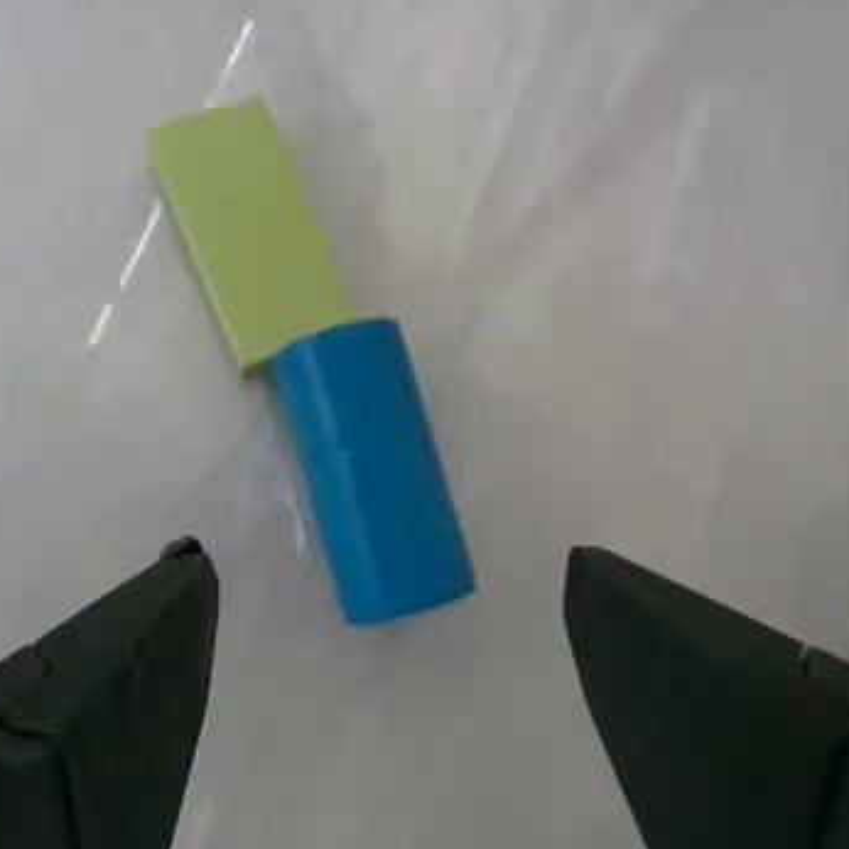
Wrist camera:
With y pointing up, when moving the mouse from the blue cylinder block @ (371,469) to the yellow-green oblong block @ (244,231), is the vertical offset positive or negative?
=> positive
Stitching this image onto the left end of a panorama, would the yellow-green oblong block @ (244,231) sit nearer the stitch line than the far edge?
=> no
